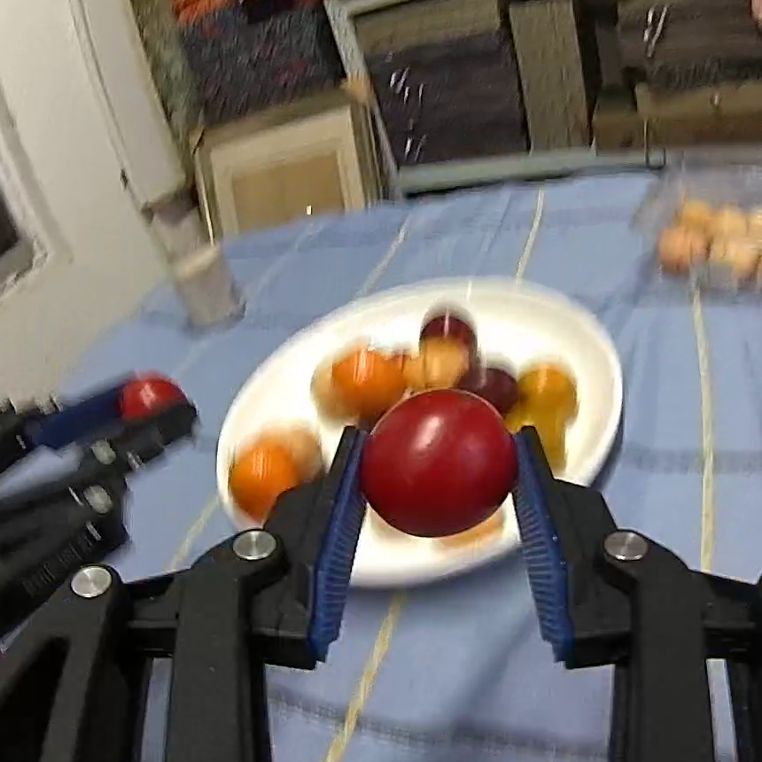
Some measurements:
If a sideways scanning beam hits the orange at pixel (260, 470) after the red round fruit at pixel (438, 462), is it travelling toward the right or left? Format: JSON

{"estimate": "left"}

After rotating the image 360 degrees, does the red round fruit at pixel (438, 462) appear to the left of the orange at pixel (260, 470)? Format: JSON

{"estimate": "no"}

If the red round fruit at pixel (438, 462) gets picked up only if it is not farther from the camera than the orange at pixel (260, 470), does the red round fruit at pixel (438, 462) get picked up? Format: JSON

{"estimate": "yes"}

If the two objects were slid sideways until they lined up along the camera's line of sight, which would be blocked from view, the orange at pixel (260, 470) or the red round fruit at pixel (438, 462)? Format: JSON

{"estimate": "the orange"}

